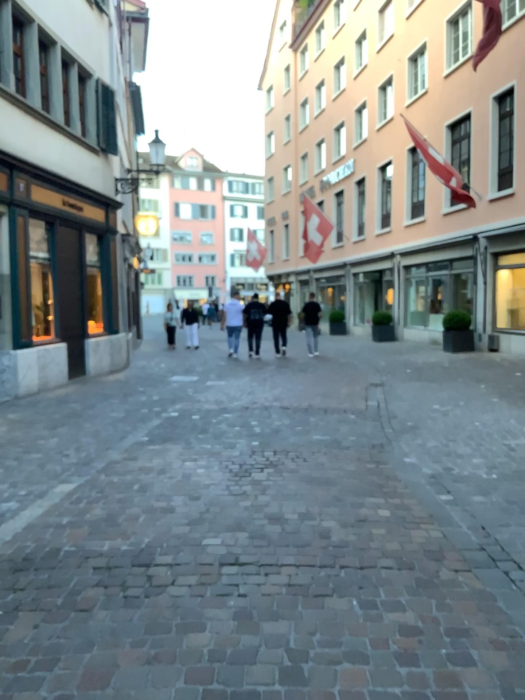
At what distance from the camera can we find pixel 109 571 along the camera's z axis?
2.93 metres

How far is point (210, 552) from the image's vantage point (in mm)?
3117

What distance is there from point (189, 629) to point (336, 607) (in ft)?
2.11

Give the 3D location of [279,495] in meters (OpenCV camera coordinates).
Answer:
(0.12, 1.05, 4.06)

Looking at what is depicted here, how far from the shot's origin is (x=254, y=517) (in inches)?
143

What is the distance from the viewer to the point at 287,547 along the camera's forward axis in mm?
3191

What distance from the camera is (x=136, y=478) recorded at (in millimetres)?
4461

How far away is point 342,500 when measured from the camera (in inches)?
156

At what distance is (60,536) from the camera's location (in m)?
3.43

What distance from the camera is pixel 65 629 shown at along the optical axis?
2414 mm

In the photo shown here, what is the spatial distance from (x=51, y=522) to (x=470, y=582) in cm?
245

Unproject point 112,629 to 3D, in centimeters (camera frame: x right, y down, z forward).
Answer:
(-61, 117, 239)

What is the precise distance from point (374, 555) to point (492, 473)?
6.09 feet

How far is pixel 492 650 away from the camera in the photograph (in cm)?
227

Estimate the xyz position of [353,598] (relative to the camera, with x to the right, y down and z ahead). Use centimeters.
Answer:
(41, 115, 263)
